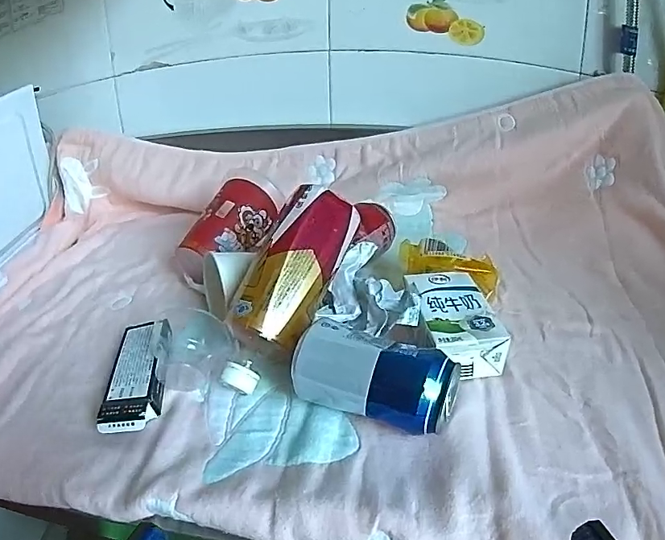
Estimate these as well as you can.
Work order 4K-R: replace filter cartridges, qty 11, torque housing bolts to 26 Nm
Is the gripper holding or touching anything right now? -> No, it isn't holding or touching anything.
Depth of point (552, 521) from the viewer? -> Around 25.7 cm
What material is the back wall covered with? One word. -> Tile
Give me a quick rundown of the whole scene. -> A pile of mixed packaging and litter, including cans, cups, small boxes and crumpled paper, sits on a floral-patterned cloth. Behind it is a white tiled wall with fruit decals.
Of the two, the red cup at pixel (226, 223) and the milk carton at pixel (460, 319), which one is farther back? -> The red cup
What distance separates the black box at pixel (135, 388) from the pink blanket at pixel (568, 323)? -> Around 40.4 cm
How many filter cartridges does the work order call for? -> 11 cartridges
